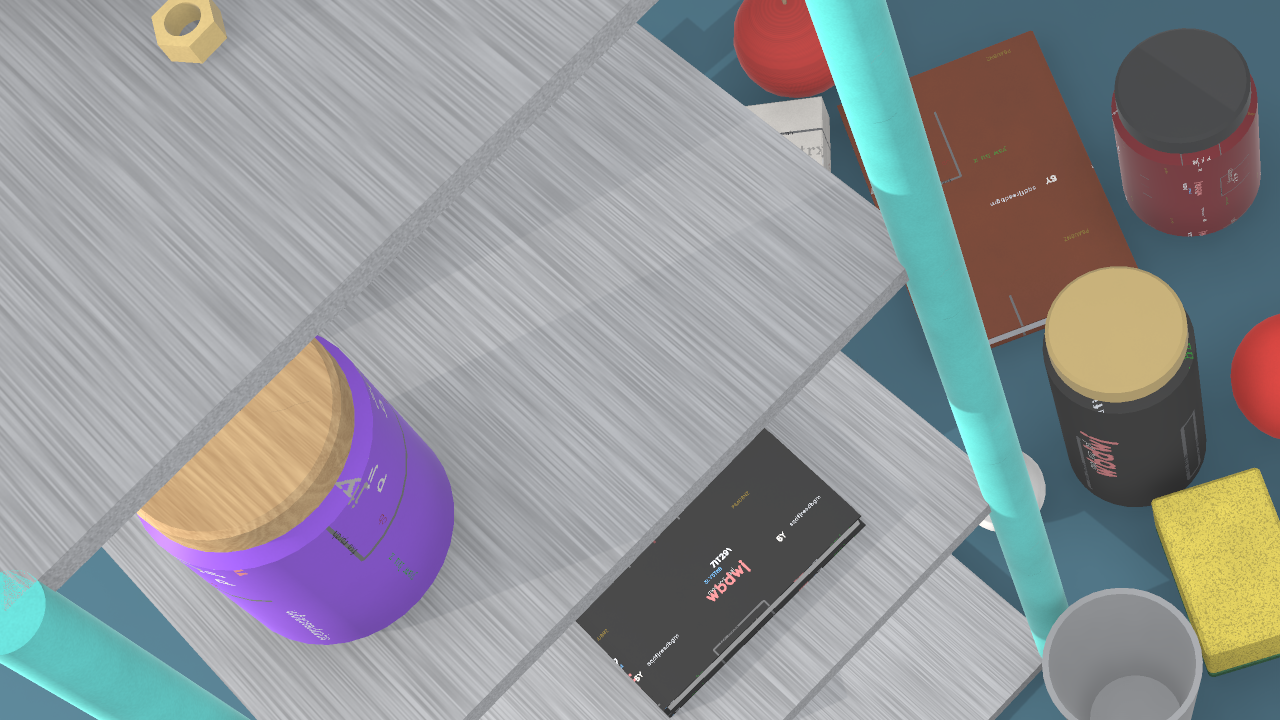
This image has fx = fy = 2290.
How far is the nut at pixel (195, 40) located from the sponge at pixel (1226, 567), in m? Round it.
roughly 0.70 m
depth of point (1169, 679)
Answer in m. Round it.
roughly 1.14 m
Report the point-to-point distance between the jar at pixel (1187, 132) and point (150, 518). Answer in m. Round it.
roughly 0.65 m
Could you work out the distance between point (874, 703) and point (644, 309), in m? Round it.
roughly 0.45 m
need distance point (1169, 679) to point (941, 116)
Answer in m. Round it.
roughly 0.36 m
